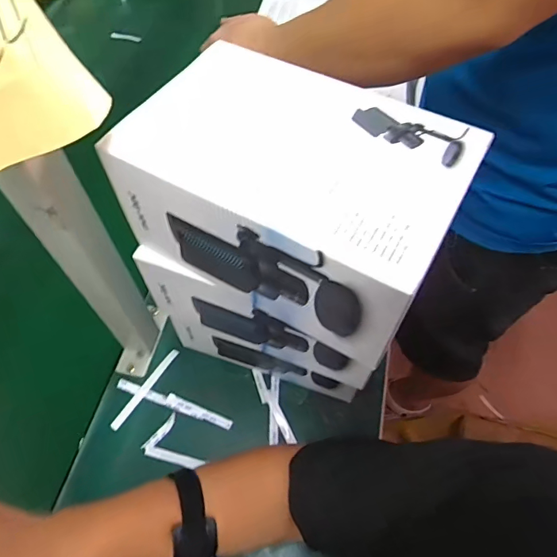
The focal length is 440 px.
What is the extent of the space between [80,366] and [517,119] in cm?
68.6

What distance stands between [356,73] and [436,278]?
1.114ft

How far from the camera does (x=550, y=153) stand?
0.460m

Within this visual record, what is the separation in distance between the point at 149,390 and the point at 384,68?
455 millimetres

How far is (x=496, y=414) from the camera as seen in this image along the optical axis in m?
1.311

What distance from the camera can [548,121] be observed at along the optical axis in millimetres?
449

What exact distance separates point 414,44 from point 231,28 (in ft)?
0.821

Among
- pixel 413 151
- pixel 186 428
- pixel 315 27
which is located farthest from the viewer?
pixel 186 428

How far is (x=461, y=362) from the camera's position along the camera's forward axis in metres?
0.870

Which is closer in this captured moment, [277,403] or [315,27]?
[315,27]

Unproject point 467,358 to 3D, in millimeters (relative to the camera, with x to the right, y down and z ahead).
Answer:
(369, 156, 856)

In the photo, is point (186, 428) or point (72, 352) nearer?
point (186, 428)

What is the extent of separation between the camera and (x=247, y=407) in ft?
1.806

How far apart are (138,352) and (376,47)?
449mm

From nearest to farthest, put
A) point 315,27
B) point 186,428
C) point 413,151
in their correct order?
1. point 413,151
2. point 315,27
3. point 186,428

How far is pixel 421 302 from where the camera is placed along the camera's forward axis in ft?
2.327

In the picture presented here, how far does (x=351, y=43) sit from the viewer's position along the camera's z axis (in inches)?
16.04

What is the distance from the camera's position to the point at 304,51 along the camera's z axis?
44.3 centimetres

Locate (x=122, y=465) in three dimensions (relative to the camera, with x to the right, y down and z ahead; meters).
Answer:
(-0.182, 0.218, 0.509)

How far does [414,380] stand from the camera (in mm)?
1197

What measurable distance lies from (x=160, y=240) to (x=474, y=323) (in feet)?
1.840

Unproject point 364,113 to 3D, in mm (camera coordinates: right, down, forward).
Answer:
(62, -118, 311)

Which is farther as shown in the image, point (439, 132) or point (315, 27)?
point (315, 27)
